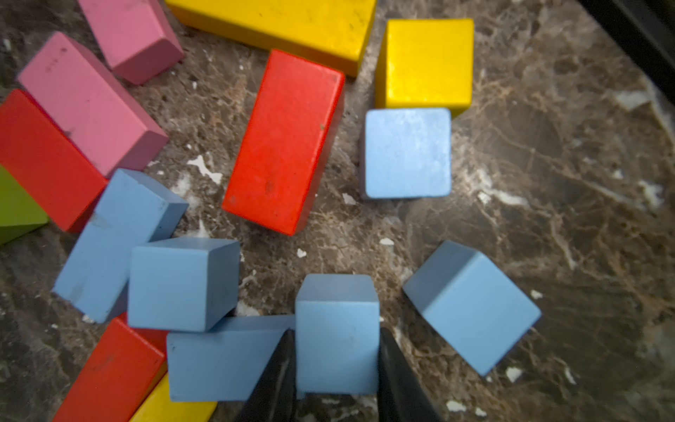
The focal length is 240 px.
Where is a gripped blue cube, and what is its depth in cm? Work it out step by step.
Pixel: (336, 361)
Edges: (295, 336), (379, 334)
Size in pixels = √((379 − 295)² + (336 − 334)²) = 84 px
Real size ≈ 2.9 cm
Depth = focal length × real size ÷ size in pixels = 240 × 2.9 ÷ 84 = 8.3 cm
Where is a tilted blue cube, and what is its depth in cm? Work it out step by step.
Pixel: (471, 306)
Edges: (439, 334), (501, 271)
Size in pixels = √((501 − 439)² + (334 − 271)²) = 88 px
Real size ≈ 3.0 cm
Depth = focal length × real size ÷ size in pixels = 240 × 3.0 ÷ 88 = 8.2 cm
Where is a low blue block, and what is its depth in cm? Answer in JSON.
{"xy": [225, 361], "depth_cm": 10.1}
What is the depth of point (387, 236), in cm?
11.3
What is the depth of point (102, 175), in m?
0.106
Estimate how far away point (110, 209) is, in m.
0.104
